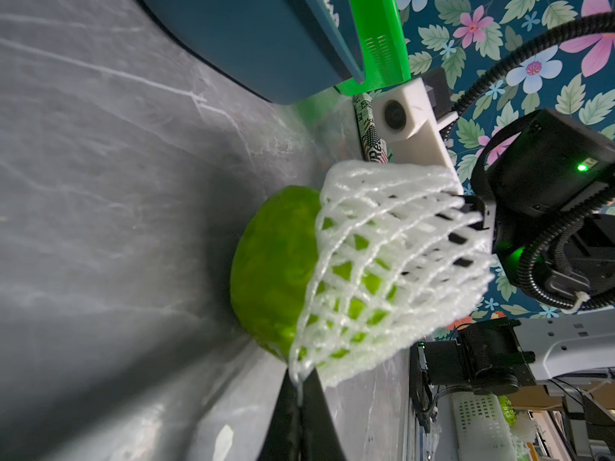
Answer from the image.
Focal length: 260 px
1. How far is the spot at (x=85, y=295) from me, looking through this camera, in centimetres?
6.5 cm
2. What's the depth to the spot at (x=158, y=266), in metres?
0.083 m
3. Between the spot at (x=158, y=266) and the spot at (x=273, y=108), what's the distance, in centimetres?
12.8 cm
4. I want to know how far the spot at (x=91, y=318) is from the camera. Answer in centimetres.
6.5 cm
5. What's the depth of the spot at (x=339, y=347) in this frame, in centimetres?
8.2 cm
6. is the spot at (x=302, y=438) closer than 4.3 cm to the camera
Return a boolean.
false
